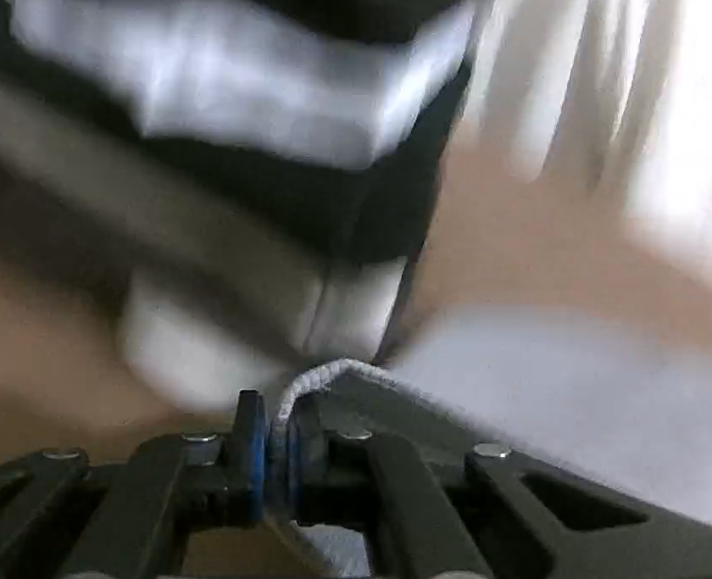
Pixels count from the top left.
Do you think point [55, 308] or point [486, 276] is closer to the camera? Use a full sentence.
From the camera's viewpoint, the closer of point [55, 308] and point [486, 276] is point [55, 308].
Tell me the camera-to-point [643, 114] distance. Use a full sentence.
Point [643, 114] sits 57.2 cm from the camera.
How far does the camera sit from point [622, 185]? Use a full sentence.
Relative to the camera, point [622, 185] sits at a depth of 59.7 cm.
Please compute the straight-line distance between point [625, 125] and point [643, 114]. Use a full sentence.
The distance of point [625, 125] from point [643, 114] is about 2.5 cm.
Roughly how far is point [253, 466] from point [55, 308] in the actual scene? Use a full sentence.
Measured in 3D, the distance from point [253, 466] to point [55, 308] is 19.6 cm.
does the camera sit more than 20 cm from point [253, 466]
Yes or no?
no
